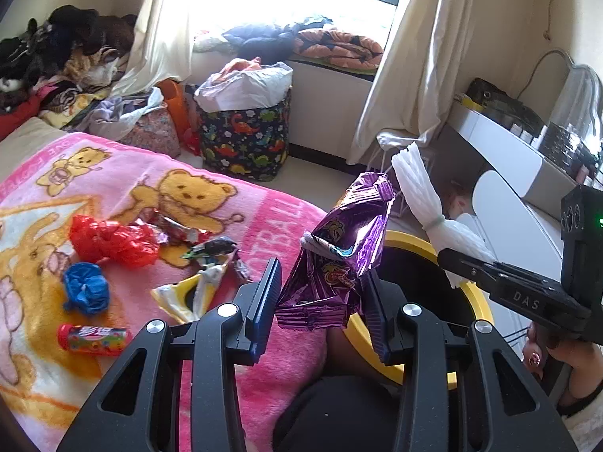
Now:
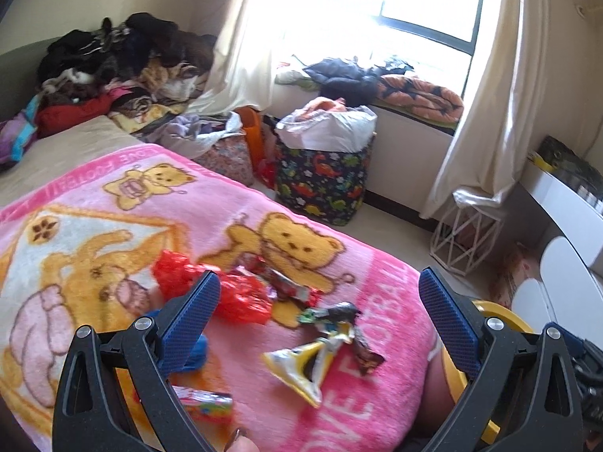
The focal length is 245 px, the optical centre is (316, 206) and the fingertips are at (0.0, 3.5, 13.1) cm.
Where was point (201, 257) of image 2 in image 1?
[108, 218]
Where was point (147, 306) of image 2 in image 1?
[68, 267]
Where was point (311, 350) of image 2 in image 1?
[189, 281]
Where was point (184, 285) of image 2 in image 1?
[90, 240]
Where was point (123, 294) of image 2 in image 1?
[52, 264]
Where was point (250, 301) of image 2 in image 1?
[141, 246]
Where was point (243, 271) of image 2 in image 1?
[140, 222]
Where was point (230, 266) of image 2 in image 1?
[131, 221]
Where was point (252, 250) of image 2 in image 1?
[151, 205]
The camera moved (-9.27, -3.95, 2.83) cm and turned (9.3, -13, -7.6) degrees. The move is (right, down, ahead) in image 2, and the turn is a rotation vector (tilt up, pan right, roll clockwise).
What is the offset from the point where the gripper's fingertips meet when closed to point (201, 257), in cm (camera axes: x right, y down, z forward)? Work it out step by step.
Match in image 1: (108, 218)
Lens distortion: too large to triangulate
Estimated depth ≈ 30.9 cm
Right of the camera ≈ -16.0 cm
Down from the camera ≈ 7.1 cm
From the fingertips = (right, down, depth) - fingertips = (-16.0, 7.1, 30.9) - (0.0, 3.5, 13.1) = (-16.0, 3.6, 17.8) cm
Would closing now pinch that exact spot? no
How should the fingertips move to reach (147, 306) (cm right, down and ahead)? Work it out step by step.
Match in image 1: (68, 267)
Lens distortion: too large to triangulate
Estimated depth ≈ 21.5 cm
Right of the camera ≈ -19.3 cm
Down from the camera ≈ 11.5 cm
From the fingertips = (right, down, depth) - fingertips = (-19.3, 11.5, 21.5) - (0.0, 3.5, 13.1) = (-19.3, 8.0, 8.4) cm
Would closing now pinch that exact spot? no
